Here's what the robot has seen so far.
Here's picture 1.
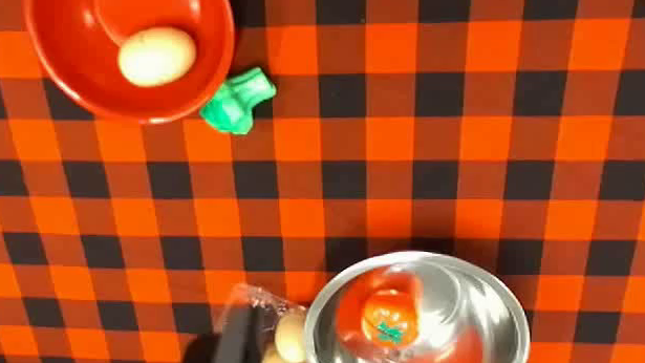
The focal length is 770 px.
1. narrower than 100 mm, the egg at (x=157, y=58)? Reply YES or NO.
YES.
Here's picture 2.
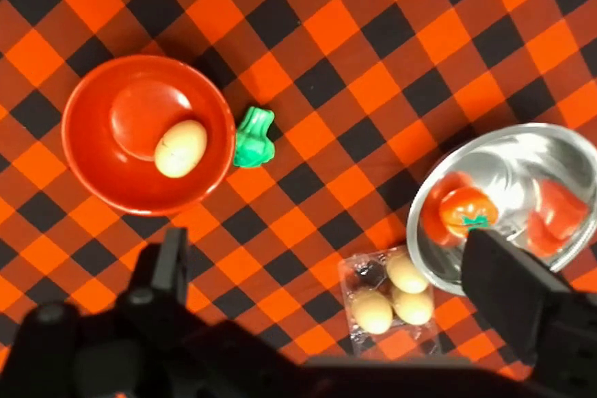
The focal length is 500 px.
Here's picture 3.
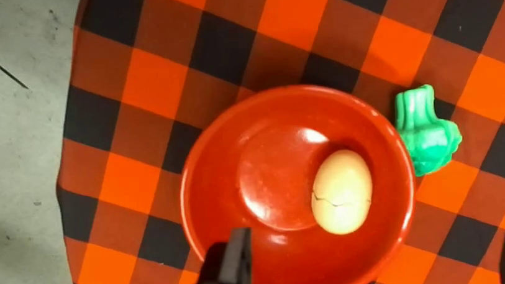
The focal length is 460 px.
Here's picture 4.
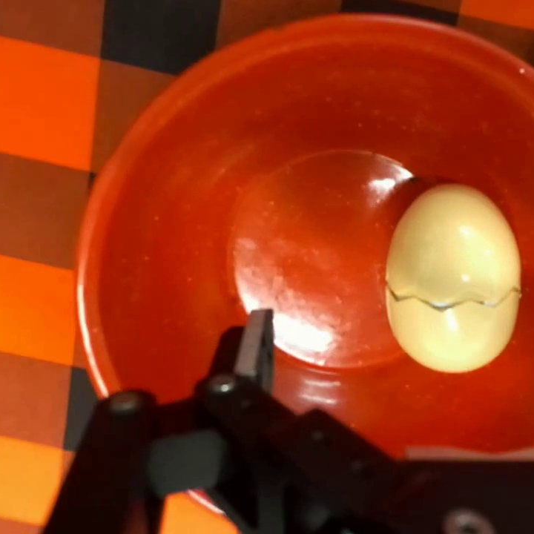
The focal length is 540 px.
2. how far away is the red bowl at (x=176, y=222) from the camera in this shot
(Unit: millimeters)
About 183 mm from the camera.
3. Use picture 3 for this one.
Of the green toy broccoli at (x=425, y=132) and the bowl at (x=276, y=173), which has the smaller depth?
The green toy broccoli is closest.
